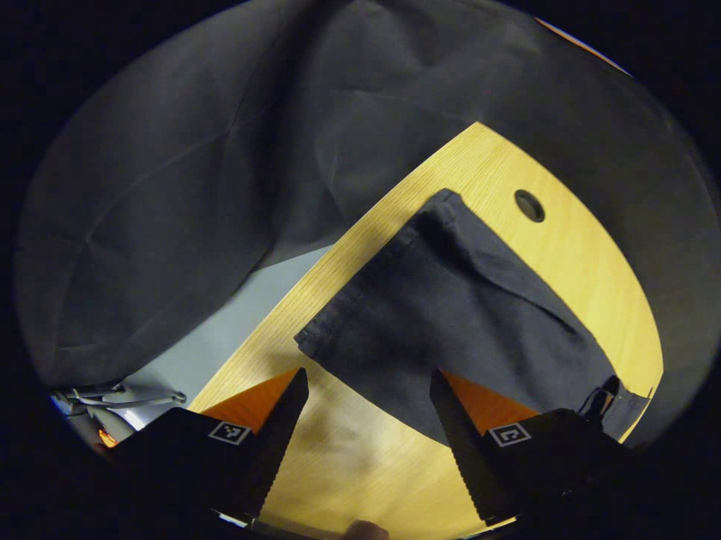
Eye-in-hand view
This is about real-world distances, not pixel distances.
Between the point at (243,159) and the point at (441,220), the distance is 381 mm.
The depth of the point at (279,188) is 534 mm.
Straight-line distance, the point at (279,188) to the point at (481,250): 492 mm.
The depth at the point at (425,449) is 163 mm.
